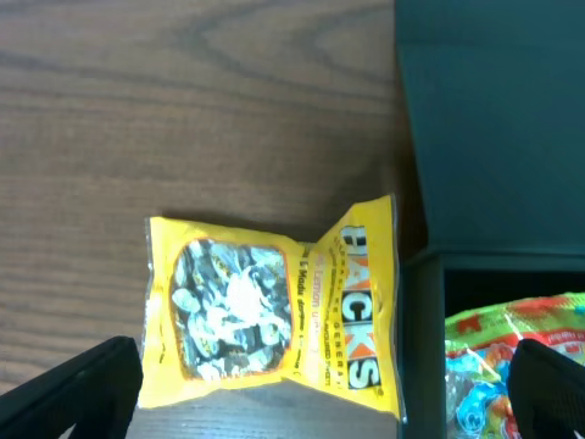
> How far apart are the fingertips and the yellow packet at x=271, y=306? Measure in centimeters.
~13.1 cm
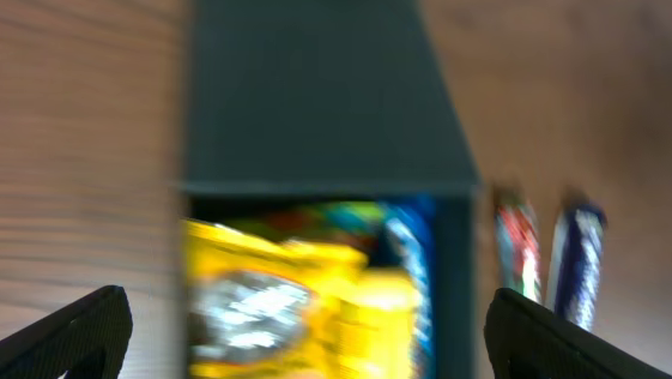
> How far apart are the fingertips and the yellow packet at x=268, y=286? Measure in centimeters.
~15.5 cm
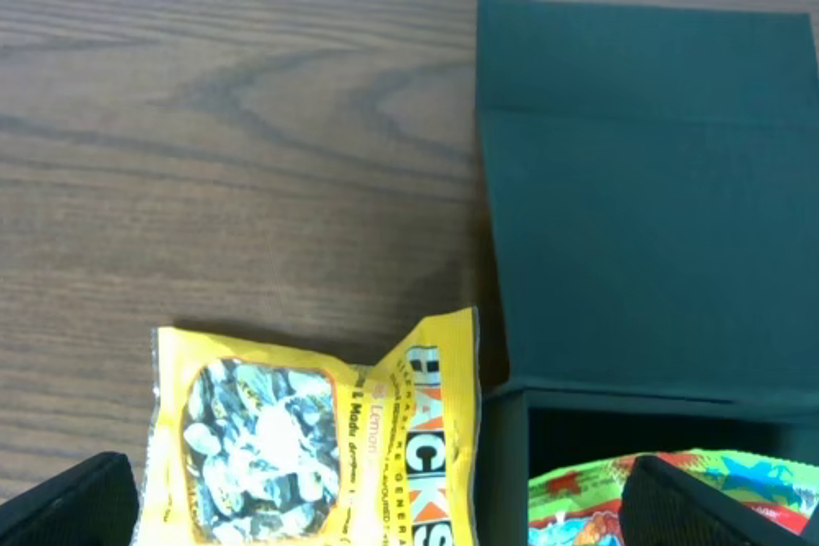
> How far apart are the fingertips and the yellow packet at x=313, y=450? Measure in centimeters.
~13.8 cm
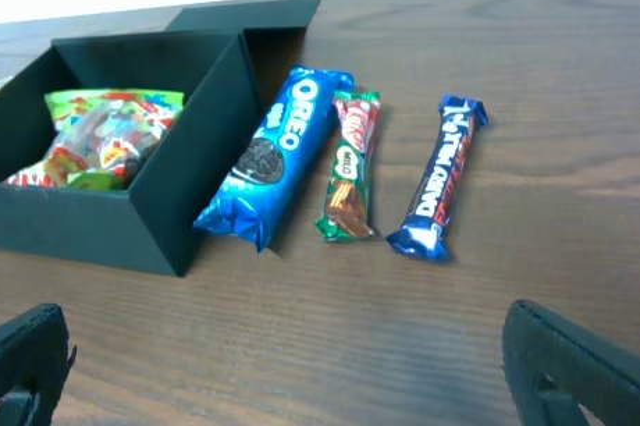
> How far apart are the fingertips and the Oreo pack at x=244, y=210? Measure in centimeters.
~18.0 cm
